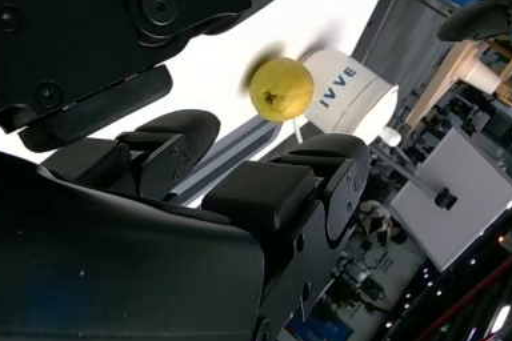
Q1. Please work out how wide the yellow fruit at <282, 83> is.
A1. Somewhere near 0.057 metres.

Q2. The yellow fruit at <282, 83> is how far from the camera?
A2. Its depth is about 0.458 metres.

